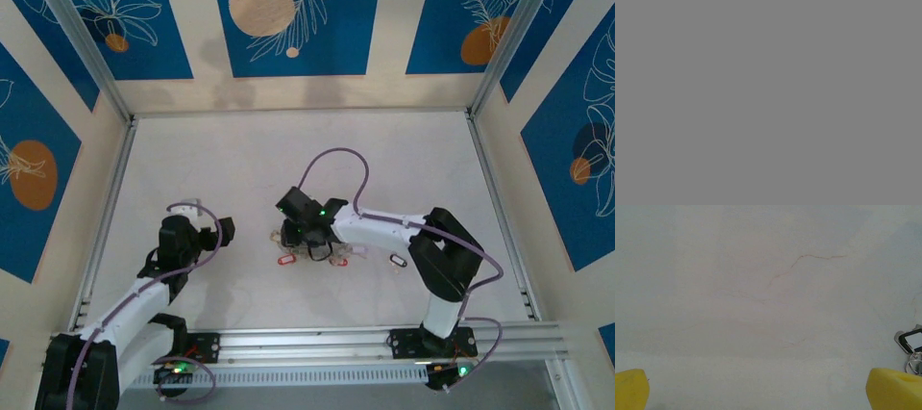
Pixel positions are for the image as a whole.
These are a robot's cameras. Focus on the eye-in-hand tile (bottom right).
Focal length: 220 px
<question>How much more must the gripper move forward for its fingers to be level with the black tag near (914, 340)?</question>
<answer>5.1 inches</answer>
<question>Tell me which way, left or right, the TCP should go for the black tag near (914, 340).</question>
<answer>Right</answer>
